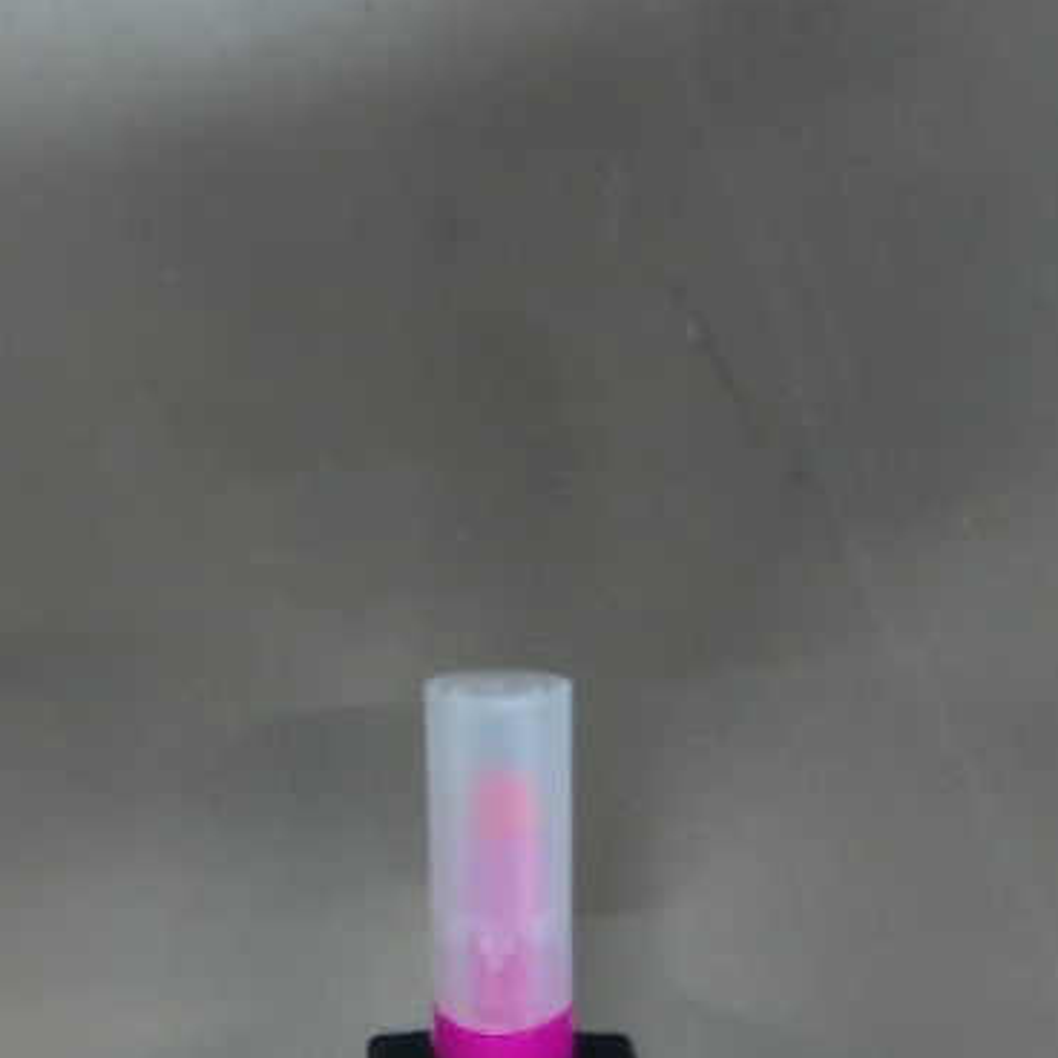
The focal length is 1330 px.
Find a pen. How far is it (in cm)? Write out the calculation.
Pixel: (498, 725)
Opposite edges: (435, 997), (570, 997)
Apparent size = 570 - 435 = 135 px
Physical size: about 1.5 cm
Distance = focal length * physical size / apparent size = 1330 * 1.5 / 135 = 14.8 cm
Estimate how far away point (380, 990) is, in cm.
17.8
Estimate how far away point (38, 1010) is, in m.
0.185
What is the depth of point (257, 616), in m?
0.168
